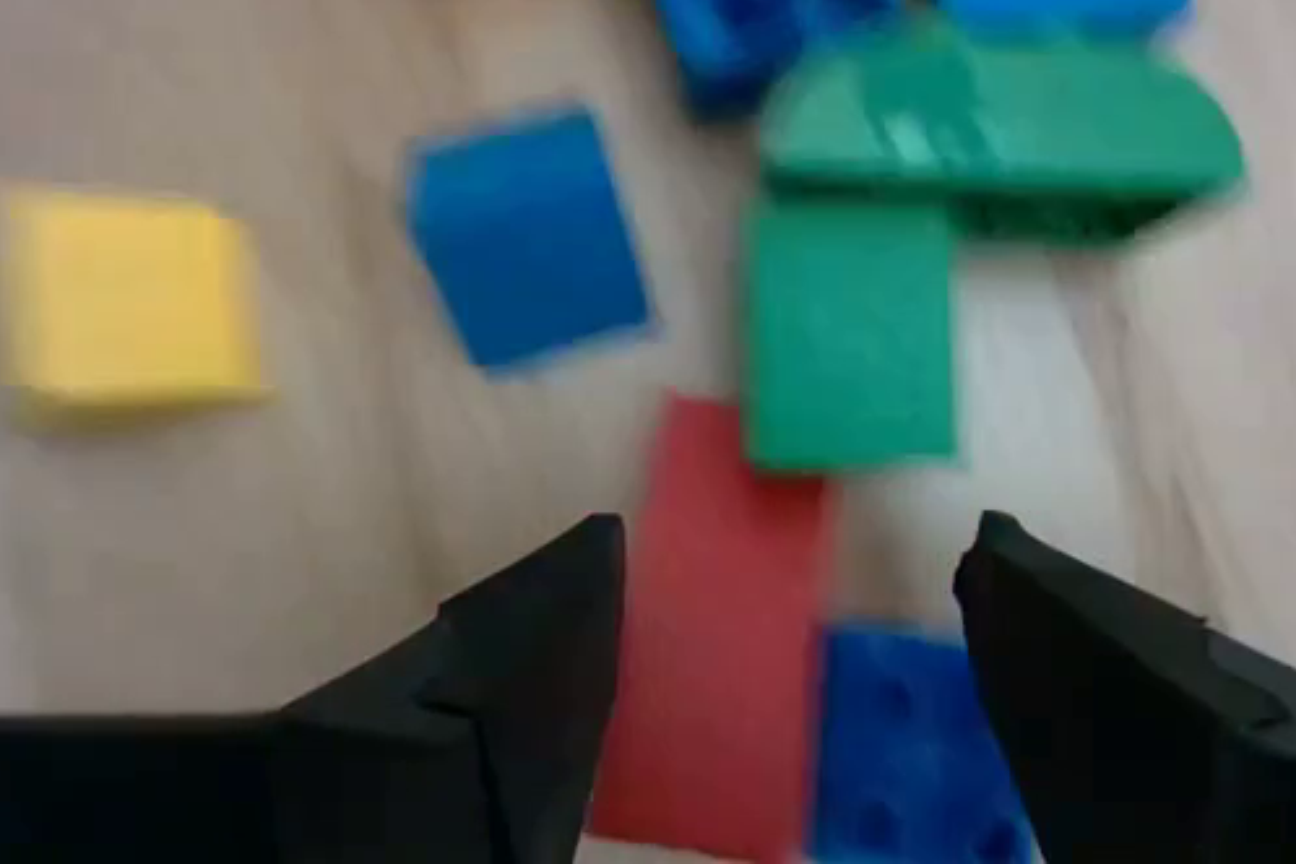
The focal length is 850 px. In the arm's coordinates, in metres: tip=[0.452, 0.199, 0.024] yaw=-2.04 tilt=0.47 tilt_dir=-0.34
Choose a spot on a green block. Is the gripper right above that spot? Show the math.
Green block: at (849, 331)
Where the gripper would land: (799, 539)
Offset right in the picture ≈ 0.007 m
Offset up in the picture ≈ 0.028 m
Picture right, in the arm's axes = (cos(yaw), sin(yaw)) = (cos(-2.04), sin(-2.04)) = (-0.452, -0.892)
Picture up, in the arm's axes = (-sin(yaw), cos(yaw)) = (0.892, -0.452)
Move = offset right × picture right + offset up × picture up = 0.007 × (-0.452, -0.892) + 0.028 × (0.892, -0.452) = (0.022, -0.019) m
New position = tip + move = (0.452, 0.199) + (0.022, -0.019) = (0.474, 0.180) m
Distance to move = √(0.022² + (-0.019)²) = 0.029 m
Lined up (within 0.02 m)? 0.029 ≥ 0.02, so no
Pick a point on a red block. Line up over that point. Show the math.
Red block: at (724, 610)
Where the gripper would land: (799, 539)
Offset right in the picture ≈ -0.010 m
Offset up in the picture ≈ -0.009 m
Picture right, in the arm's axes = (cos(yaw), sin(yaw)) = (cos(-2.04), sin(-2.04)) = (-0.452, -0.892)
Picture up, in the arm's axes = (-sin(yaw), cos(yaw)) = (0.892, -0.452)
Move = offset right × picture right + offset up × picture up = -0.010 × (-0.452, -0.892) + (-0.009) × (0.892, -0.452) = (-0.004, 0.013) m
New position = tip + move = (0.452, 0.199) + (-0.004, 0.013) = (0.448, 0.212) m
Distance to move = √((-0.004)² + 0.013²) = 0.014 m
Lined up to begin with (within 0.02 m)? 0.014 < 0.02, so yes
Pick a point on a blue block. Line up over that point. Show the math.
Blue block: at (526, 235)
Where the gripper would land: (799, 539)
Offset right in the picture ≈ -0.040 m
Offset up in the picture ≈ 0.045 m
Picture right, in the arm's axes = (cos(yaw), sin(yaw)) = (cos(-2.04), sin(-2.04)) = (-0.452, -0.892)
Picture up, in the arm's axes = (-sin(yaw), cos(yaw)) = (0.892, -0.452)
Move = offset right × picture right + offset up × picture up = -0.040 × (-0.452, -0.892) + 0.045 × (0.892, -0.452) = (0.058, 0.015) m
New position = tip + move = (0.452, 0.199) + (0.058, 0.015) = (0.510, 0.214) m
Distance to move = √(0.058² + 0.015²) = 0.060 m
Lined up to begin with (within 0.02 m)? 0.060 ≥ 0.02, so no
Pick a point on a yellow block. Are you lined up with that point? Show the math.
Yellow block: at (126, 300)
Where the gripper would land: (799, 539)
Offset right in the picture ≈ -0.100 m
Offset up in the picture ≈ 0.034 m
Picture right, in the arm's axes = (cos(yaw), sin(yaw)) = (cos(-2.04), sin(-2.04)) = (-0.452, -0.892)
Picture up, in the arm's axes = (-sin(yaw), cos(yaw)) = (0.892, -0.452)
Move = offset right × picture right + offset up × picture up = -0.100 × (-0.452, -0.892) + 0.034 × (0.892, -0.452) = (0.076, 0.074) m
New position = tip + move = (0.452, 0.199) + (0.076, 0.074) = (0.528, 0.273) m
Distance to move = √(0.076² + 0.074²) = 0.106 m
Lined up (within 0.02 m)? 0.106 ≥ 0.02, so no
